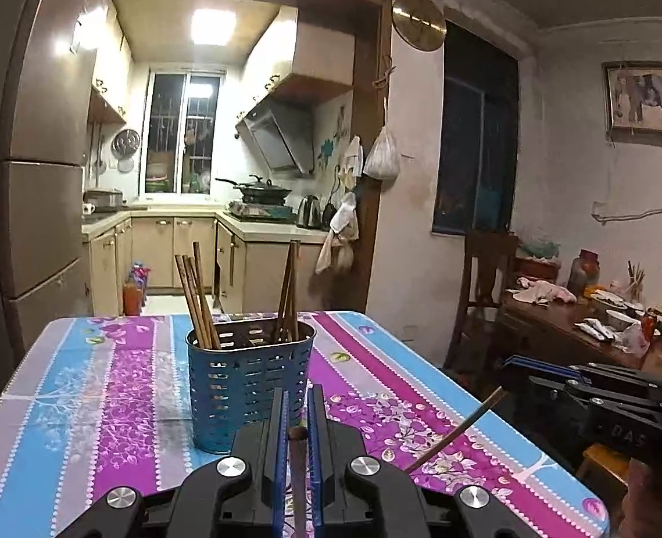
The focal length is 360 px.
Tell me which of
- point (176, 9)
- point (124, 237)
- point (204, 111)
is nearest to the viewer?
point (176, 9)

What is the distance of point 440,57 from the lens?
1.699 meters

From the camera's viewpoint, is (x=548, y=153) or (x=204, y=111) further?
(x=204, y=111)

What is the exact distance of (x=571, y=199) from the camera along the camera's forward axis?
1981 millimetres

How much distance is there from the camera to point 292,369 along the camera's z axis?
395 mm

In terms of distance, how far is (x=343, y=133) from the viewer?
6.651 ft

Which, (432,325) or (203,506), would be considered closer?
(203,506)

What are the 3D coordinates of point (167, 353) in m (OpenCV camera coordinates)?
(-0.294, 0.150, 0.586)

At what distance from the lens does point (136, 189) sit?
123.70 inches

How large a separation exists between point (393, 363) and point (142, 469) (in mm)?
495

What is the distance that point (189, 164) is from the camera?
3.452 metres

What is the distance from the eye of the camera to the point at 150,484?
11.66 inches

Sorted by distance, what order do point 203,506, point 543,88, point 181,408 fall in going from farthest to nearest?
point 543,88, point 181,408, point 203,506

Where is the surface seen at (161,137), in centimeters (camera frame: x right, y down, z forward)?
(-171.1, -140.8, 323.7)

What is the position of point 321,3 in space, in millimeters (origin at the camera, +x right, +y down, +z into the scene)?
(-10, -1429, 1532)

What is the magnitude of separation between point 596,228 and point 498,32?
140.8cm

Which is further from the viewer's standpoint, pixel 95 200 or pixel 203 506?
pixel 95 200

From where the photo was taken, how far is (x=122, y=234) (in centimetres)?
239.3

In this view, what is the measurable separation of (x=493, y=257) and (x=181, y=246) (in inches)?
100.82

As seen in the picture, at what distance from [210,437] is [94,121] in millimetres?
3446

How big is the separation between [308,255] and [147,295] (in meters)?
1.916

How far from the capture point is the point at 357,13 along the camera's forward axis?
162.3 centimetres

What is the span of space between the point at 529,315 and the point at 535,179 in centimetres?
154.6
